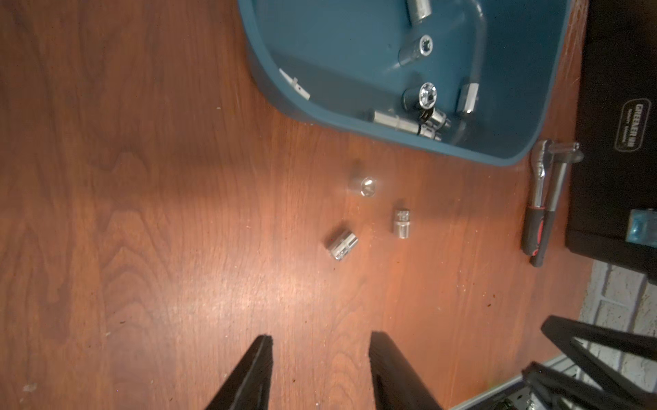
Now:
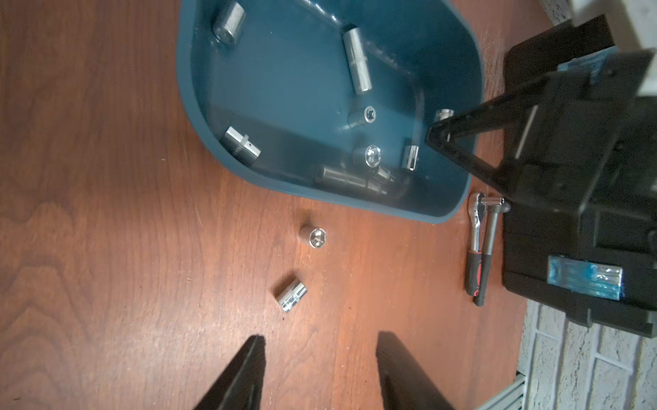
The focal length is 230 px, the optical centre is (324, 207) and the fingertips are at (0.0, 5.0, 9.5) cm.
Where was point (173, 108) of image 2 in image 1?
[223, 53]
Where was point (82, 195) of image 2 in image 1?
[153, 145]
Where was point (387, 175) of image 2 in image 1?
[442, 119]
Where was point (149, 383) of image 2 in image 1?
[221, 319]
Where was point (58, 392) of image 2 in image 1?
[151, 320]
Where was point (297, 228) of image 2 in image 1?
[345, 179]
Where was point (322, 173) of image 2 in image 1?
[372, 116]
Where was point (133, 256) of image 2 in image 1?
[199, 204]
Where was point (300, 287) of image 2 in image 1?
[351, 237]
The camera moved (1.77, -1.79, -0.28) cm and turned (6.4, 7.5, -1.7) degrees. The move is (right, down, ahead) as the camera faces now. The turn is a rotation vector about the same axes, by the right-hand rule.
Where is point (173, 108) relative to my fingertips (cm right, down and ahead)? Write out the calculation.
In image 1: (223, 53)
Lens distortion: small, but non-square pixels can throw off triangulation
Depth ≈ 15.4 cm
Right of the camera ≈ -10.1 cm
Down from the camera ≈ -6.3 cm
From the fingertips = (right, down, depth) − fingertips = (-10.1, -6.3, 15.4) − (0.0, 5.0, 9.5) = (-10.1, -11.3, 5.9) cm
If I closed now, would that point be between the fingertips? no
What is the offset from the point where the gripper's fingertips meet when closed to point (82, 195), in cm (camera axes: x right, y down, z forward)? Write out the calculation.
In image 1: (153, 145)
Lens distortion: small, but non-square pixels can throw off triangulation
Depth ≈ 13.6 cm
Right of the camera = (x − centre x) × depth ÷ focal length = (82 − 324) × 13.6 ÷ 230 = -14.3 cm
Down from the camera = (y − centre y) × depth ÷ focal length = (195 − 207) × 13.6 ÷ 230 = -0.7 cm
From the fingertips = (right, down, depth) − fingertips = (-14.3, -0.7, 13.6) − (0.0, 5.0, 9.5) = (-14.3, -5.7, 4.1) cm
If I closed now, would that point be between the fingertips? no
